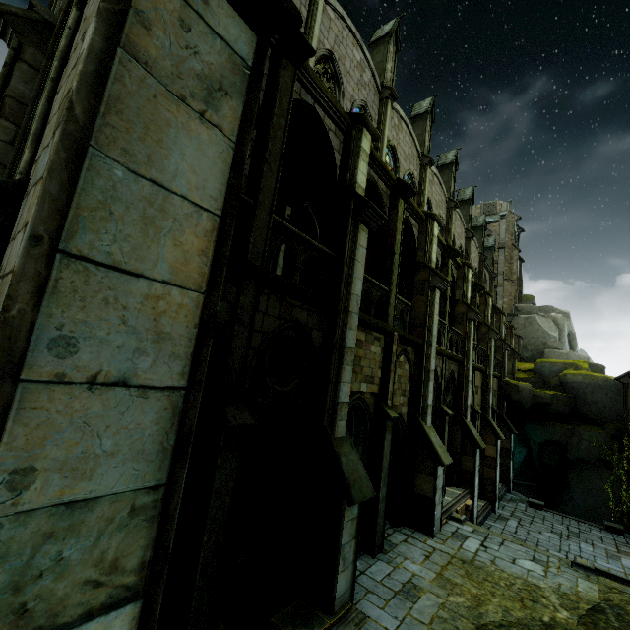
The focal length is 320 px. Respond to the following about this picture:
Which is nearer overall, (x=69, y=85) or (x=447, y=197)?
(x=69, y=85)

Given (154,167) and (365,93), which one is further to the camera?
(365,93)

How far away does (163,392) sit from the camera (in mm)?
1851

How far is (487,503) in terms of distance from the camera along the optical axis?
763 inches

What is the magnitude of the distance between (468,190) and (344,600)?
1348 inches

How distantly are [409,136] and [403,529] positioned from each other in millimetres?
21169

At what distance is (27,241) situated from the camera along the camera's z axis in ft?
4.52

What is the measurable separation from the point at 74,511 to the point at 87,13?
4.87 m

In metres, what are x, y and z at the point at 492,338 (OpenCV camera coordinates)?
(12.30, 1.60, 21.81)

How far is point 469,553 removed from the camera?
392 inches

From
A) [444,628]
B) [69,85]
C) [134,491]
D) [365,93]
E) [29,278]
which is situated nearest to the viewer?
[29,278]

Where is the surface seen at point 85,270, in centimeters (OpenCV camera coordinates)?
(-113, -22, 155)

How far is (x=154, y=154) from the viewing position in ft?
5.96

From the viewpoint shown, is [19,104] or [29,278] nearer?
[29,278]

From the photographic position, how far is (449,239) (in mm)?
25281

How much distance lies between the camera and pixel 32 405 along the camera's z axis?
4.59ft

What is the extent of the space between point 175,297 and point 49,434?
2.90ft

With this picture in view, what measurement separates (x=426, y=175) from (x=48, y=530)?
23820 mm

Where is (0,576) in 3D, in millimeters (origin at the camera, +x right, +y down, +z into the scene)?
(-1315, 1093, 1317)

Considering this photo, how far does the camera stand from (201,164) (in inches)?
80.7

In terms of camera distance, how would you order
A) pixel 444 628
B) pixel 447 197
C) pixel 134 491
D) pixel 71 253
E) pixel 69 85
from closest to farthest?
pixel 71 253 → pixel 134 491 → pixel 69 85 → pixel 444 628 → pixel 447 197

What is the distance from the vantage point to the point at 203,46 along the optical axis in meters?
2.07

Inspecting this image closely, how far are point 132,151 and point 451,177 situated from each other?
2914cm
